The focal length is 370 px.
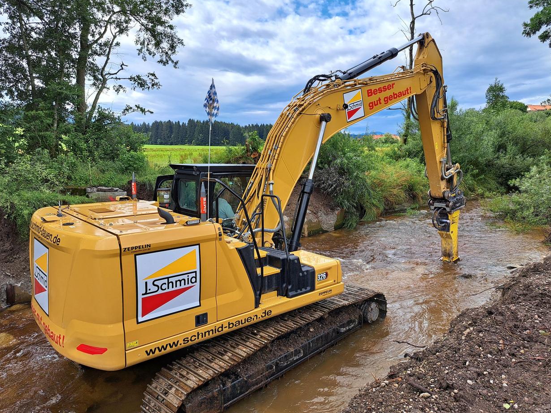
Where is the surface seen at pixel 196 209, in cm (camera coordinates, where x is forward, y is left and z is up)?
(430, 92, -4)

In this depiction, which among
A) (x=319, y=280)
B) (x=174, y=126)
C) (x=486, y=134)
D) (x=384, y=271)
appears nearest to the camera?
(x=319, y=280)

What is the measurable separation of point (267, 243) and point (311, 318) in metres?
1.06

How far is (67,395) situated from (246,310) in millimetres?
2022

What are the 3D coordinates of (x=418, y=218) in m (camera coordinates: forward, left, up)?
(13.10, -5.09, -0.41)

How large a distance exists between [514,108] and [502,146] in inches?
828

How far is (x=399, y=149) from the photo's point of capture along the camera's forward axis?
784 inches

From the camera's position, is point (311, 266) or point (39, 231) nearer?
point (39, 231)

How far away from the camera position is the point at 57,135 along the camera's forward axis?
33.2ft

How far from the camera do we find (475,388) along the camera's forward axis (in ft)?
9.47

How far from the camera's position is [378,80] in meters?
5.65

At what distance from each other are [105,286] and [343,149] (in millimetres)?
10995

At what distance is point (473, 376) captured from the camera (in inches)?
119

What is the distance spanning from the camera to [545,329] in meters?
3.75

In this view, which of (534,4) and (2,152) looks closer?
(2,152)

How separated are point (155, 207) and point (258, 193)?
1210 millimetres

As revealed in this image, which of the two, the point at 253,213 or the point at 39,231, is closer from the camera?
the point at 39,231

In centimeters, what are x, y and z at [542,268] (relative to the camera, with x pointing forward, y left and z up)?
(600, -437, -101)

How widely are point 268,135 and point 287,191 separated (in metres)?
0.82

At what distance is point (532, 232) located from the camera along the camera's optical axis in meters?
10.1

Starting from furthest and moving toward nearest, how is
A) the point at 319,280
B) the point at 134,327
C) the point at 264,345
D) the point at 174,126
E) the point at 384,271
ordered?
the point at 174,126, the point at 384,271, the point at 319,280, the point at 264,345, the point at 134,327

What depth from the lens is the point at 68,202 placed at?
297 inches

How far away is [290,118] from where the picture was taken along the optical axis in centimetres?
468
